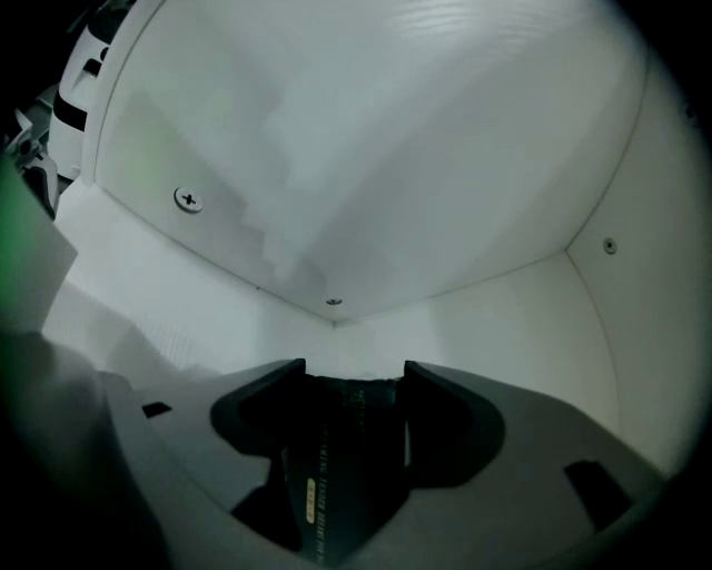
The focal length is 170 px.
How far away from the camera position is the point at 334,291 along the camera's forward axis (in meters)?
0.137

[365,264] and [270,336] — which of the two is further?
[270,336]

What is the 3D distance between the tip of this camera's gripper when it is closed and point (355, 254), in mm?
71

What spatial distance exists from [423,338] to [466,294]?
61 mm

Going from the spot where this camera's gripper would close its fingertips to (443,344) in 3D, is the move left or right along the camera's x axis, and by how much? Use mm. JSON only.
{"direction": "right", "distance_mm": 88}

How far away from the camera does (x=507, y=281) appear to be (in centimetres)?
13.1

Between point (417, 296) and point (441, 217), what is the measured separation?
9.3 centimetres

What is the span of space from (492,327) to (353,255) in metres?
0.140

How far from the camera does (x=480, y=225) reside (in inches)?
3.21

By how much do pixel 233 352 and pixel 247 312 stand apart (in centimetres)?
3.3

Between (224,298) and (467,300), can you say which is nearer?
(224,298)

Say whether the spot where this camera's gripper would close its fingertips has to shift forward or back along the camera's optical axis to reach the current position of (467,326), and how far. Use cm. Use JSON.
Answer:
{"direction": "forward", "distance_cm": 3.1}

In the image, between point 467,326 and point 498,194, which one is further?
point 467,326

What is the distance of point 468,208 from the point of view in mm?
72

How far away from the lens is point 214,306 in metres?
0.095

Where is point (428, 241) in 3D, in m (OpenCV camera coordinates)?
(0.043, -0.025, 0.093)

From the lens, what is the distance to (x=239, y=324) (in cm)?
11.0

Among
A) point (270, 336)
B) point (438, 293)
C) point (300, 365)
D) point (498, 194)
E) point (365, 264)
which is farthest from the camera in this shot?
point (438, 293)

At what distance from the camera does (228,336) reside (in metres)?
0.099

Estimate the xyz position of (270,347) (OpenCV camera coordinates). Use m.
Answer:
(-0.071, 0.054, 0.128)

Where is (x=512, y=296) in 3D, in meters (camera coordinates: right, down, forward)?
(0.148, 0.013, 0.125)

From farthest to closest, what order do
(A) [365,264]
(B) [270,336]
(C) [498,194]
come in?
(B) [270,336], (A) [365,264], (C) [498,194]

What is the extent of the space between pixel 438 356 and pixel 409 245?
0.109 m

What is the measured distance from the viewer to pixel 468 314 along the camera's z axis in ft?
0.461

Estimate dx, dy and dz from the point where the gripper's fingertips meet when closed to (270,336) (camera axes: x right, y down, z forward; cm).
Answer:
(-6.5, -0.8, 2.5)

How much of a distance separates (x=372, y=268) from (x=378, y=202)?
0.051 m

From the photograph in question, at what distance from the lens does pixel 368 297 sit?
152 mm
